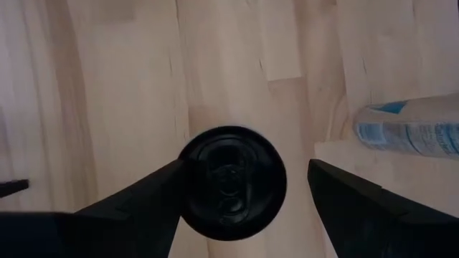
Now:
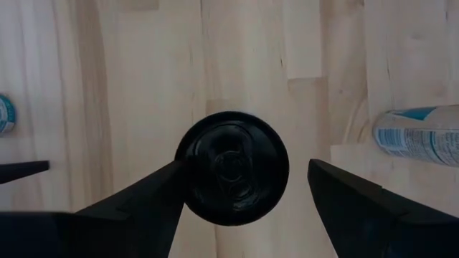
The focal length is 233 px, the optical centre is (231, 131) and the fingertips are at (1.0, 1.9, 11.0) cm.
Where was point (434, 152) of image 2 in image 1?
[411, 144]
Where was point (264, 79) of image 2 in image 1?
[244, 82]
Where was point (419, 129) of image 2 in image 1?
[396, 122]
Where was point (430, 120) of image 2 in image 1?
[405, 113]
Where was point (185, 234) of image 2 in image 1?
[178, 245]
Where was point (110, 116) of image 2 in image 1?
[91, 127]
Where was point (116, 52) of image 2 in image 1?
[93, 63]
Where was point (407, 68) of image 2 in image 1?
[381, 64]
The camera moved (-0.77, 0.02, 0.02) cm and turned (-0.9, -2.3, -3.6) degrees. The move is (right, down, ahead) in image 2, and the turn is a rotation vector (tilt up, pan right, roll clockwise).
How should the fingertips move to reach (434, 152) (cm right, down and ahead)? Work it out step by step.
In image 1: (411, 144)
Lens distortion: small
Without the rotation = (411, 144) rotated by (0.9, 2.3, 3.6) degrees = (425, 153)
Disparity in x = 425 - 434 = -9 px, too small to triangulate
Estimated depth ≈ 19.0 cm
Right of the camera ≈ 16.9 cm
Down from the camera ≈ 1.7 cm
From the fingertips = (right, down, depth) - fingertips = (16.9, 1.7, 19.0) - (1.0, 1.9, 11.0) = (15.9, -0.2, 8.0) cm
Between the fingers? no
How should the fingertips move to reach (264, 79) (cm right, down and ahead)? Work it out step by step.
In image 1: (244, 82)
Lens distortion: small
Without the rotation = (244, 82) rotated by (0.9, 2.3, 3.6) degrees = (257, 79)
Disparity in x = 257 - 264 = -7 px, too small to triangulate
Estimated depth ≈ 26.3 cm
Right of the camera = (x - centre x) × depth / focal length = (264 - 231) × 26.3 / 233 = 3.7 cm
Down from the camera = (y - centre y) × depth / focal length = (79 - 131) × 26.3 / 233 = -5.9 cm
From the fingertips = (right, down, depth) - fingertips = (3.7, -5.9, 26.3) - (1.0, 1.9, 11.0) = (2.7, -7.8, 15.3) cm
Between the fingers? no
